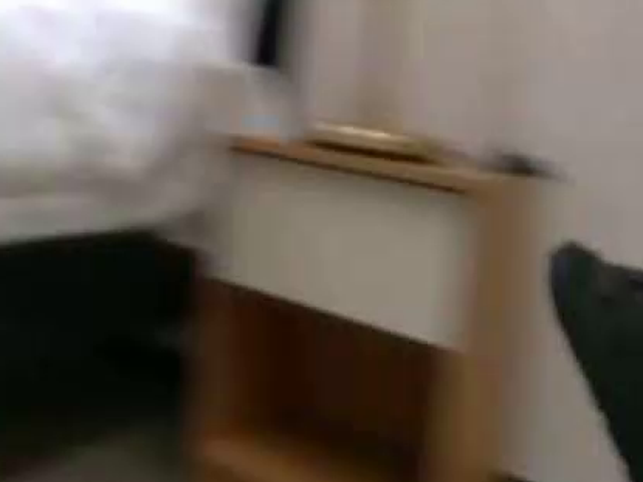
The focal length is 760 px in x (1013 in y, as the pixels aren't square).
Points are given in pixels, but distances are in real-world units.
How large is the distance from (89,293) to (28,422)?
14.88 inches

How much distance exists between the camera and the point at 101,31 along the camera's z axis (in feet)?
3.02

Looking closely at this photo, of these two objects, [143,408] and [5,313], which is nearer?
[5,313]

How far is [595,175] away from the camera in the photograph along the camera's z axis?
126.5 centimetres

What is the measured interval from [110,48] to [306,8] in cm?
63.4

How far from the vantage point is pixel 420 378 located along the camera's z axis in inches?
50.37

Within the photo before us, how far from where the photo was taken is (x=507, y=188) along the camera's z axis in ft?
3.46

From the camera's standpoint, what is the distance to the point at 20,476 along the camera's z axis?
1.12 metres

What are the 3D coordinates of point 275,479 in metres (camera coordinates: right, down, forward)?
(-0.074, 0.268, 1.123)

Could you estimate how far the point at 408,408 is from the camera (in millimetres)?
1287

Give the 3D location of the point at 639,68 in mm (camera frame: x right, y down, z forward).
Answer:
(471, -194, 1236)

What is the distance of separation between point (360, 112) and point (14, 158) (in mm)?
749

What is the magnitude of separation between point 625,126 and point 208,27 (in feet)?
2.20

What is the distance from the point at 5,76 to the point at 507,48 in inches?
33.08

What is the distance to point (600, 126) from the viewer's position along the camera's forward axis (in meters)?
1.26

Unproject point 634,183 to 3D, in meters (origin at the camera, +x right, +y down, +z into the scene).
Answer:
(0.468, -0.064, 1.239)

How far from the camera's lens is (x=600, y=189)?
4.147 ft

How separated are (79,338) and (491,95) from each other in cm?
75.2

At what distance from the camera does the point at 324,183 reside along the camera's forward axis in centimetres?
103.3
